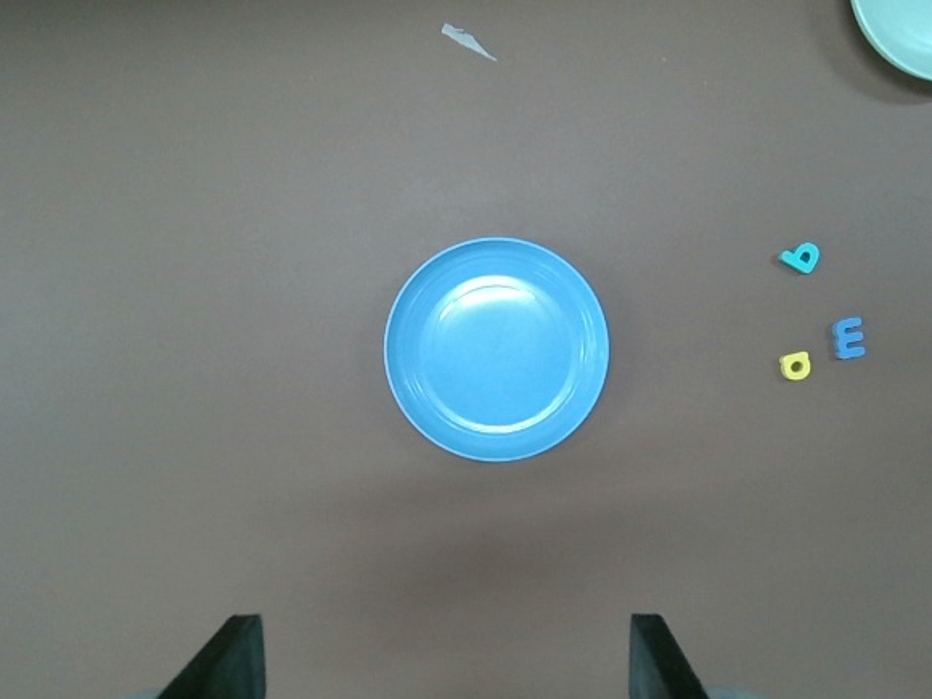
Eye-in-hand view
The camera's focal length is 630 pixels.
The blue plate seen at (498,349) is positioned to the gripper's right.
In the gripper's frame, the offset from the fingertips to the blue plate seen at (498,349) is 0.020 m to the right, 0.066 m up and 0.409 m forward.
